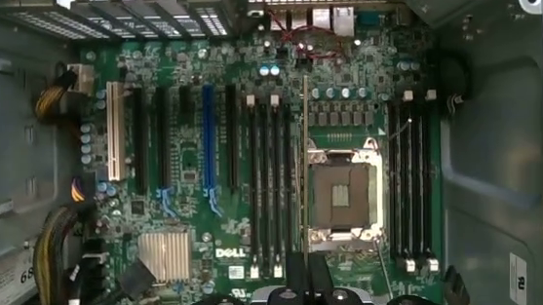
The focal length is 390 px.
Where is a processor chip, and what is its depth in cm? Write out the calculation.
Location: (341, 186)
Edge pixels: (340, 228), (341, 166)
Apparent span = √((341 − 340)² + (228 − 166)²) = 62 px
Actual span ≈ 5.7 cm
Depth = focal length × actual span ÷ apparent span = 390 × 5.7 ÷ 62 = 35.9 cm
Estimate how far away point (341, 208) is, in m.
0.348
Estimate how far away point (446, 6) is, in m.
0.256
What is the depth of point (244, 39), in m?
0.349
